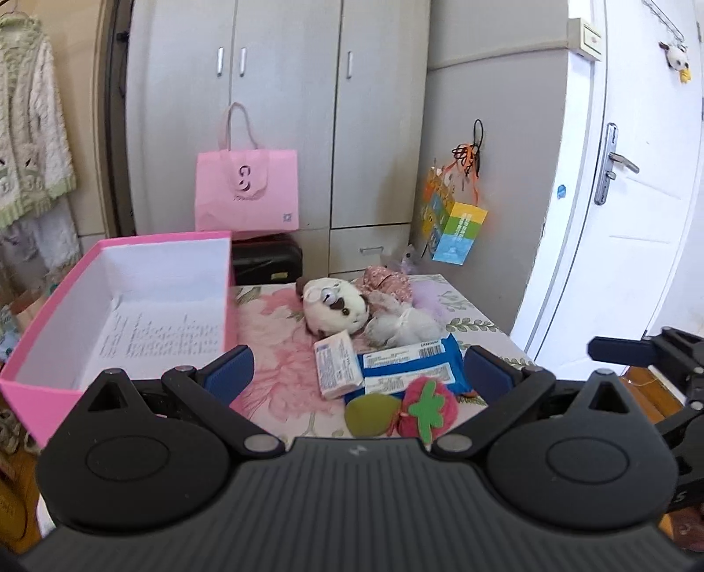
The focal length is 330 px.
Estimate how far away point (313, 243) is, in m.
1.213
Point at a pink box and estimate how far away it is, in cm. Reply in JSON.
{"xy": [145, 306], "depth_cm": 41.0}
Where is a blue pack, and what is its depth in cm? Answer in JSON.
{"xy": [390, 370], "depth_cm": 33.6}
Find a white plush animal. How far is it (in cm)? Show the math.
Location: (333, 306)
Edge pixels: (303, 309), (366, 301)
Span in the image = sqrt((366 - 303)^2 + (309 - 301)^2) = 64 px
Actual span: about 7.6 cm
Distance = focal length * actual span / span in the image = 330 * 7.6 / 64 = 39.2 cm
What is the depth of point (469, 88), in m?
0.891
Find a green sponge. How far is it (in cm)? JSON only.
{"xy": [370, 414], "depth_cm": 26.8}
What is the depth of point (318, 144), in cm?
105.3
